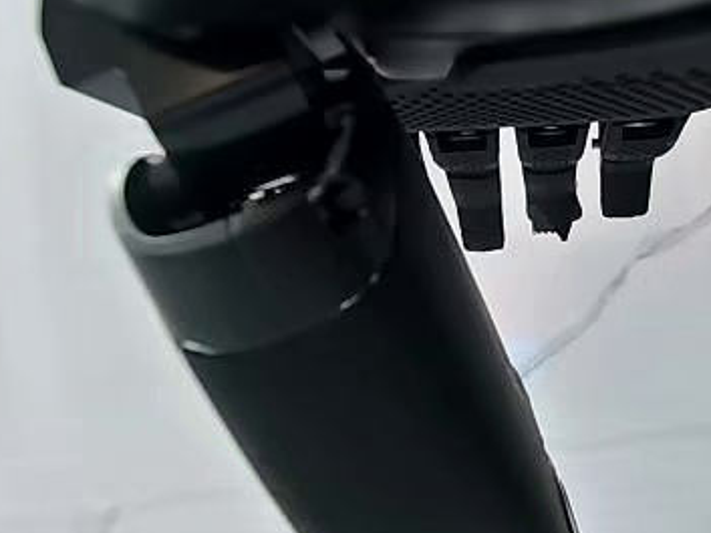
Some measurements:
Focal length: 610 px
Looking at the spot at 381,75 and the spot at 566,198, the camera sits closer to the spot at 381,75.
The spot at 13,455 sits 67.7 centimeters from the camera.
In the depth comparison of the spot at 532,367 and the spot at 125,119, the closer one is the spot at 532,367.
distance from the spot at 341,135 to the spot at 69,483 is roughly 68.7 centimeters
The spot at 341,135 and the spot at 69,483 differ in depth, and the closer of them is the spot at 341,135.
